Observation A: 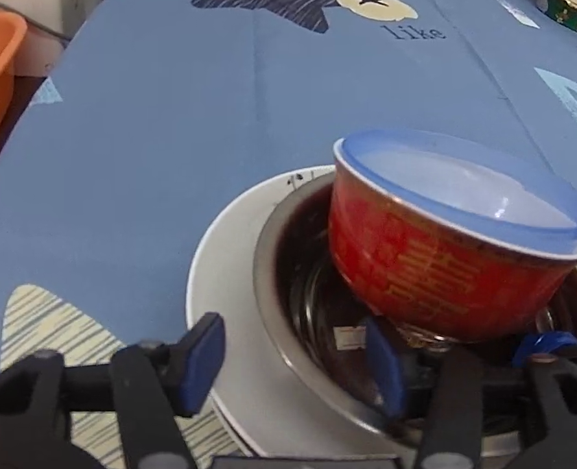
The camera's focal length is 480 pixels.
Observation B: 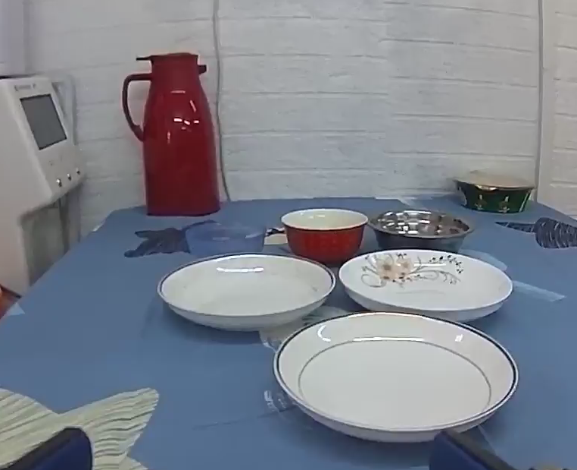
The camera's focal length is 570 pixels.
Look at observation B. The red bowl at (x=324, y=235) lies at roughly 66 cm from the camera.
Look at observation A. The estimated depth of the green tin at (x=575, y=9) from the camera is 65 cm.
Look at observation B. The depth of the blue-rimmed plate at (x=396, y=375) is 41 cm.
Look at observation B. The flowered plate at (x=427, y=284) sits 61 cm from the camera.
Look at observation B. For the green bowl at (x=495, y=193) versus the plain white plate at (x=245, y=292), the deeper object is the green bowl.
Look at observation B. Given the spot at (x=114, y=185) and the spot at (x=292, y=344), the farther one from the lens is the spot at (x=114, y=185).
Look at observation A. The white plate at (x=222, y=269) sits 19 cm from the camera.
